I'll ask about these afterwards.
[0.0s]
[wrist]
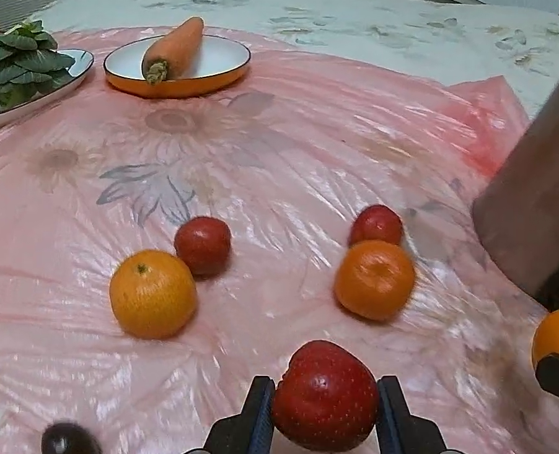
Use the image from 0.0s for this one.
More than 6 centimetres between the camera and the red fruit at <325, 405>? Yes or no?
Yes
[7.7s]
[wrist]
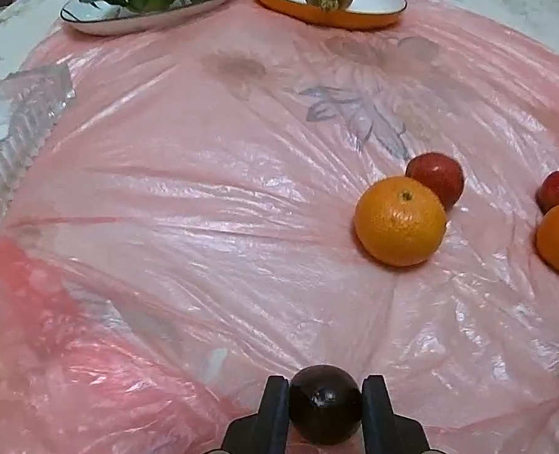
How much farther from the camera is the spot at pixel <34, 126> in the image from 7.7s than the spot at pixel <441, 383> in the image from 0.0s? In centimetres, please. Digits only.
3.7
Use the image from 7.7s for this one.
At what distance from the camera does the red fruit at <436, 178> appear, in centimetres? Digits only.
19.0
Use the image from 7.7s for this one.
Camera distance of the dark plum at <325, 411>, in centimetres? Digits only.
10.3
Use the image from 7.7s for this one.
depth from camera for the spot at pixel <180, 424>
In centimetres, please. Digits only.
12.3
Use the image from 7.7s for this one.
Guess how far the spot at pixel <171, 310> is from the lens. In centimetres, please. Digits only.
15.2
